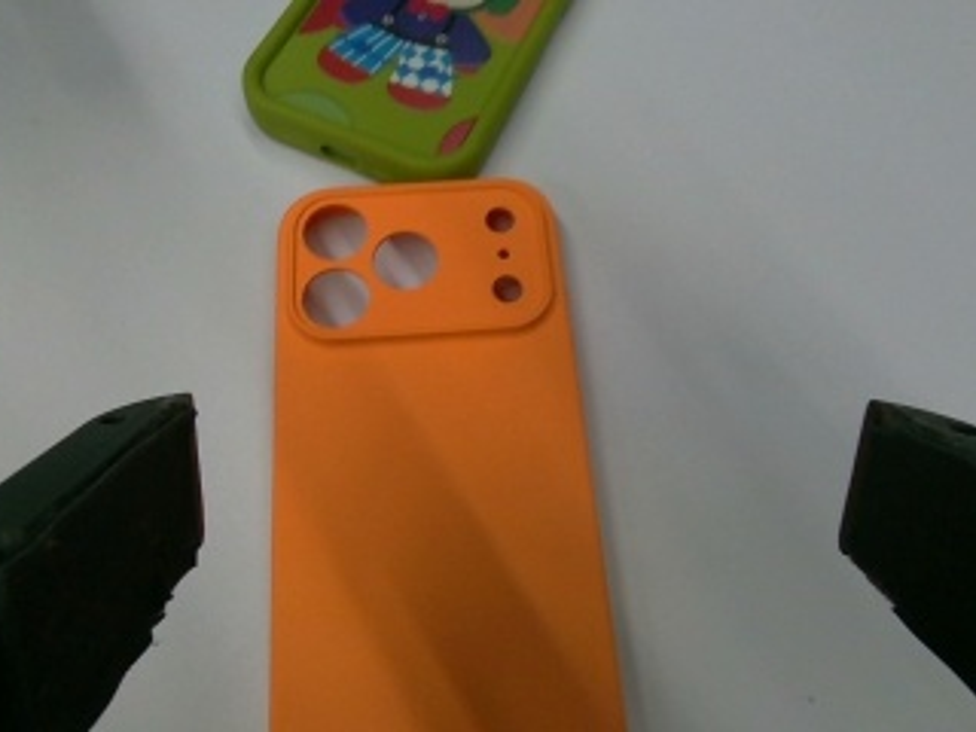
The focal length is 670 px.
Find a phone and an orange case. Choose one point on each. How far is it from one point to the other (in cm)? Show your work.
Phone: at (385, 80), depth ≈ 19.6 cm
Orange case: at (443, 617), depth ≈ 14.6 cm
Difference in the image plane ≈ 14.1 cm
Depth difference = 19.6 - 14.6 = 5.0 cm
Distance = √(difference in the image plane² + depth difference²) = √(14.1² + 5.0²) = 15.0 cm
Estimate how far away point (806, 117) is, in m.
0.203
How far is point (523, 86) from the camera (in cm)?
20.3
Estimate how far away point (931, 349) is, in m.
0.177
